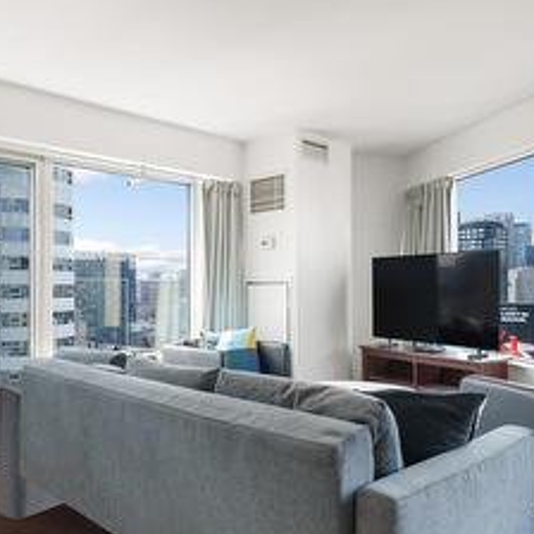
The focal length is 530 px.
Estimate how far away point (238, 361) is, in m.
4.133
